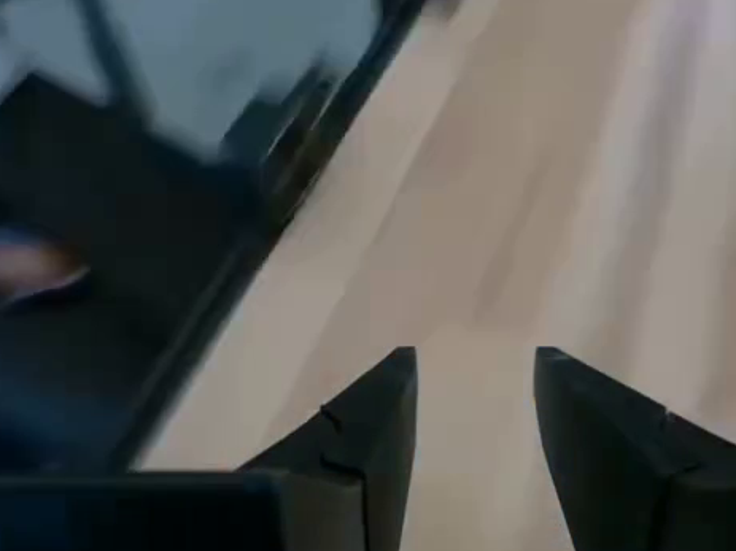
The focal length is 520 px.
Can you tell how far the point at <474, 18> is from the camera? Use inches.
13.5 inches.

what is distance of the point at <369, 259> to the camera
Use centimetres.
26.6 centimetres.

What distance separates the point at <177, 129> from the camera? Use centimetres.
31.2 centimetres.

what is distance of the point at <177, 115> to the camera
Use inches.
12.5 inches.

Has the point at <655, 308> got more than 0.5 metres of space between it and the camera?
No.

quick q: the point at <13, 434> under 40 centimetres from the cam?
Yes.

